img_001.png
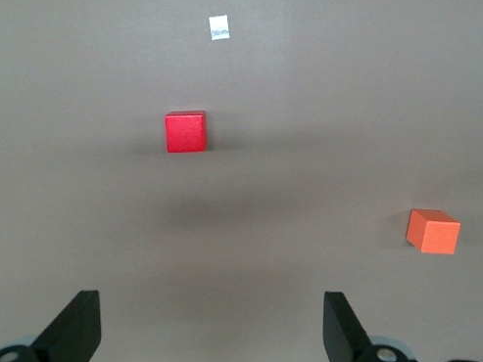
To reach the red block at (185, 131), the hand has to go left.
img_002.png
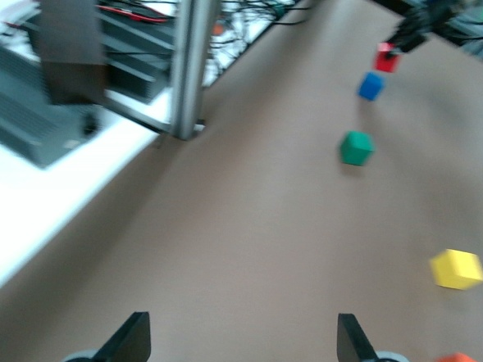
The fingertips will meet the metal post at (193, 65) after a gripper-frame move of nine centimetres to the left, twenty-three centimetres up and thirty centimetres forward.
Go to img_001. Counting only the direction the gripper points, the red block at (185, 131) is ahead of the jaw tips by thirty-three centimetres.
